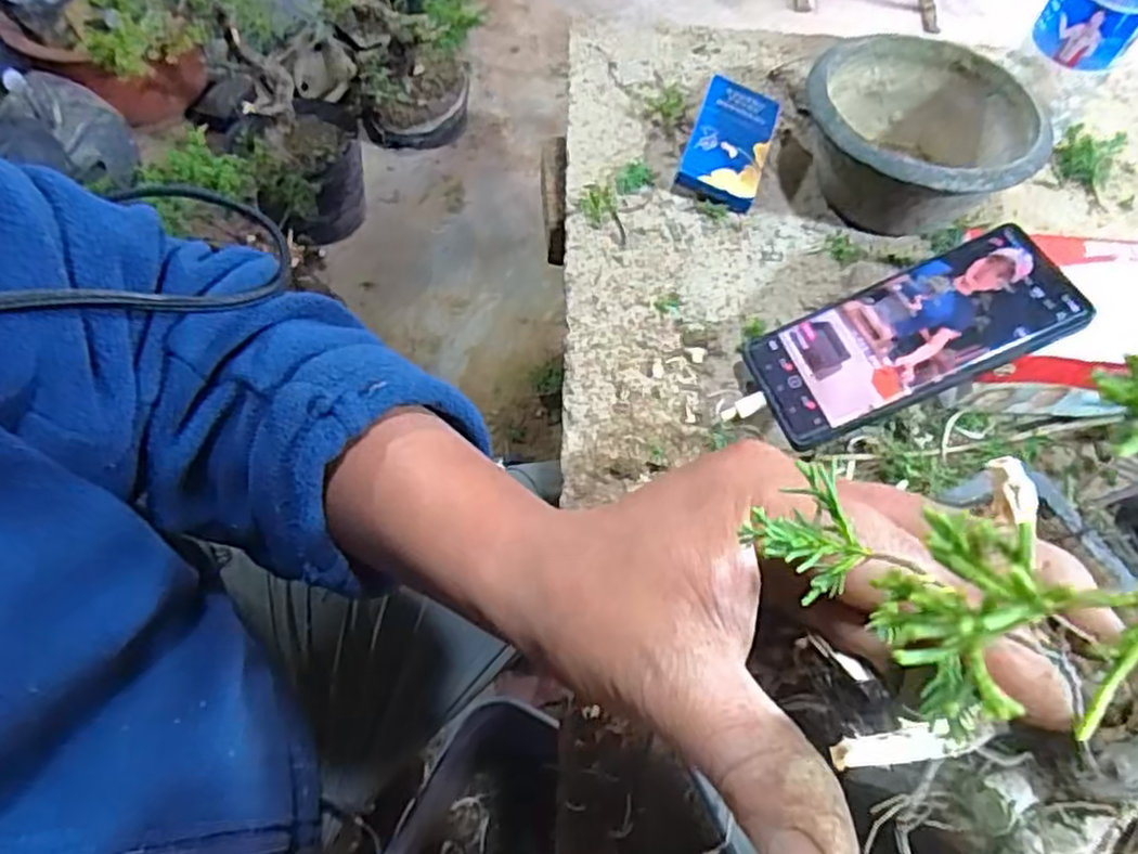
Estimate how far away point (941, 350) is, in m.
0.417
